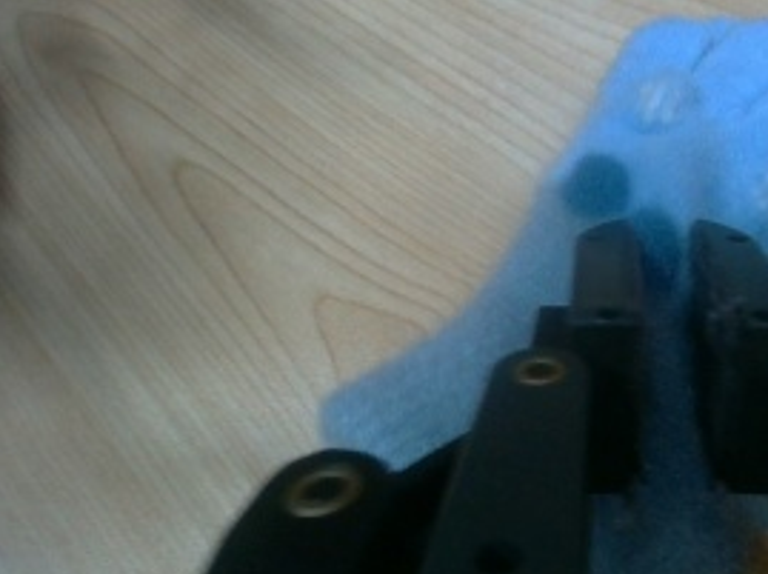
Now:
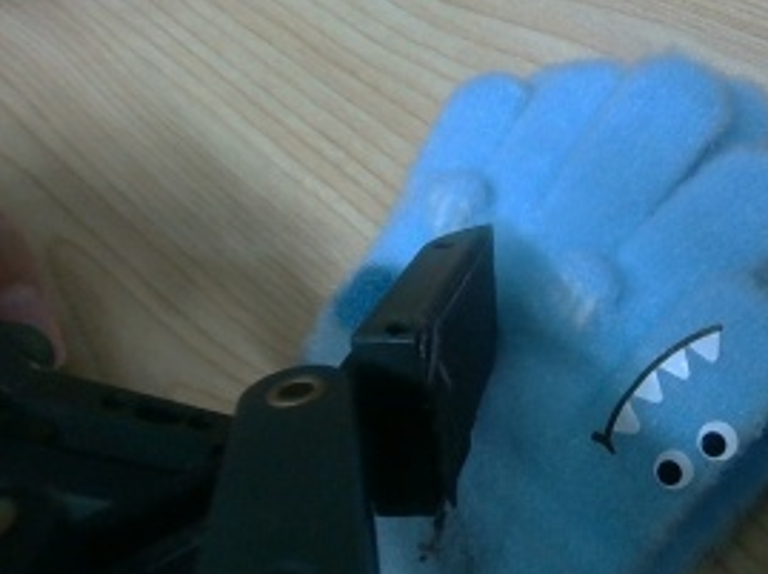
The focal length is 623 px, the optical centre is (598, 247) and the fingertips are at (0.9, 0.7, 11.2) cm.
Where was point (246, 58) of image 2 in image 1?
[375, 4]
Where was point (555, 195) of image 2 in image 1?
[761, 108]
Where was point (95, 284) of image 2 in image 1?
[228, 204]
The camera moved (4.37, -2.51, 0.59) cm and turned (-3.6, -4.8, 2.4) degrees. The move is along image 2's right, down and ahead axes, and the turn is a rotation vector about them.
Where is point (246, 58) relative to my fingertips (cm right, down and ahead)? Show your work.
Same point in image 1: (375, 4)
Lens distortion: small
Without the rotation = (375, 4) rotated by (3.6, 4.8, -2.4) degrees = (417, -26)
Parallax in x = 417 - 246 = 171 px
Pixels from centre = 417 - 598 = -181 px
Depth = (focal length * move right - pixels from centre * move ahead) / parallax = (623 * 4.37 - (-181) * 0.59) / 171 = (2722.51 - (-106.79)) / 171 = 2829.3 / 171 = 16.5 cm
Right of the camera = (x - centre x) * depth / focal length = (246 - 598) * 16.5 / 623 = -9.3 cm
Down from the camera = (y - centre y) * depth / focal length = (58 - 247) * 16.5 / 623 = -5.0 cm
Offset = (right, down, depth) - fingertips = (-9.3, -5.0, 16.5) - (0.9, 0.7, 11.2) = (-10.2, -5.7, 5.3) cm
Between the fingers? no
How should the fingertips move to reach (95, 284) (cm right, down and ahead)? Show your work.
Same point in image 1: (228, 204)
Lens distortion: small
Without the rotation = (228, 204) rotated by (3.6, 4.8, -2.4) degrees = (291, 181)
Parallax in x = 291 - 95 = 196 px
Pixels from centre = 291 - 598 = -307 px
Depth = (focal length * move right - pixels from centre * move ahead) / parallax = (623 * 4.37 - (-307) * 0.59) / 196 = (2722.51 - (-181.13)) / 196 = 2903.64 / 196 = 14.8 cm
Right of the camera ≈ -12.1 cm
Down from the camera ≈ 0.9 cm
Offset = (right, down, depth) - fingertips = (-12.1, 0.9, 14.8) - (0.9, 0.7, 11.2) = (-13.0, 0.2, 3.6) cm
Between the fingers? no
